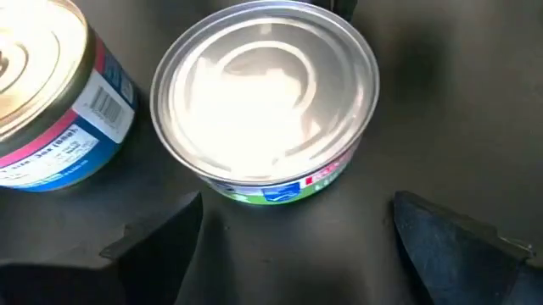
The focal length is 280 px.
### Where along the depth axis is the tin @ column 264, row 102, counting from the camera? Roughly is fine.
9 cm.

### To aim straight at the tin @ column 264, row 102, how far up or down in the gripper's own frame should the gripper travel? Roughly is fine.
Up 4 cm.

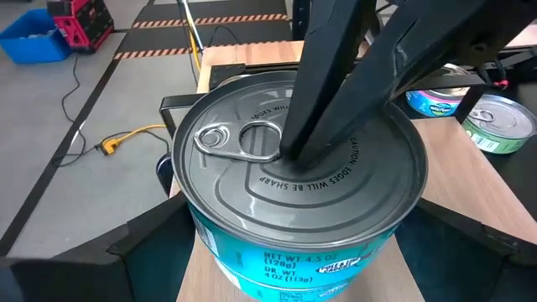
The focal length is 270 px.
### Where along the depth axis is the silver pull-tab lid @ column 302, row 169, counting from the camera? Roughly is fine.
8 cm.

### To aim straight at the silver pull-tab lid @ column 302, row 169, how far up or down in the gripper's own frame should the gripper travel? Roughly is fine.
Up 2 cm.

